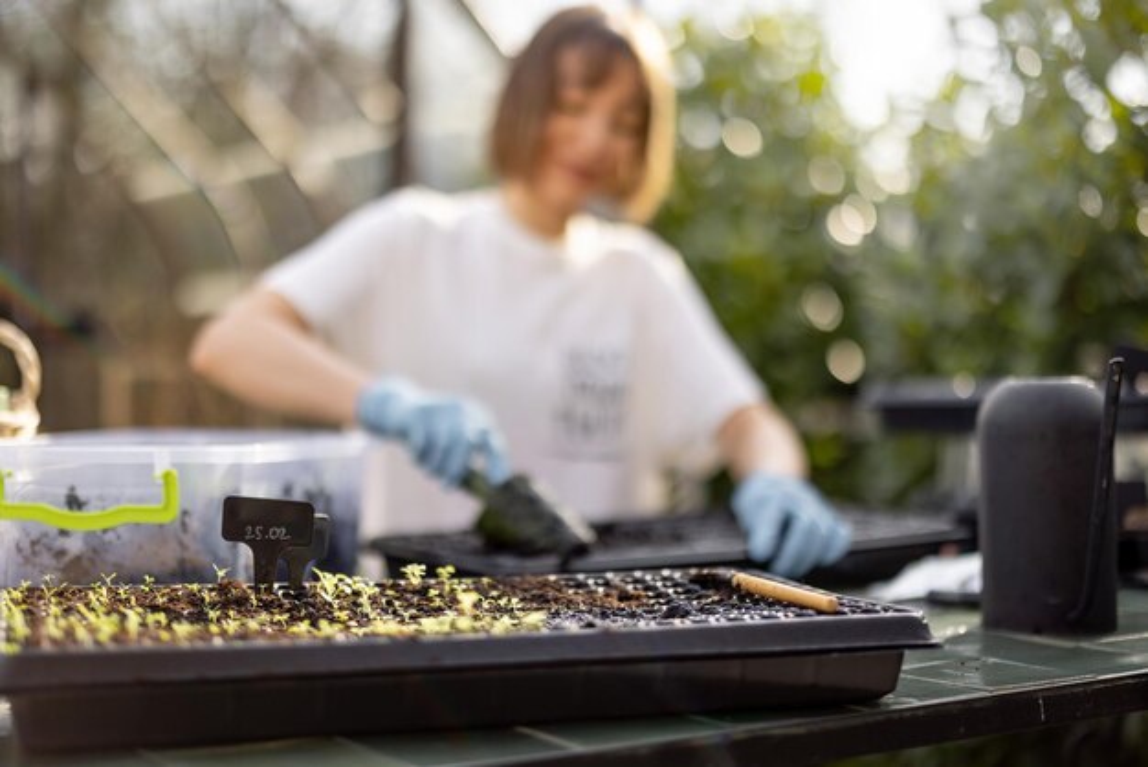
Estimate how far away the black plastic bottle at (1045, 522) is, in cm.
133.0
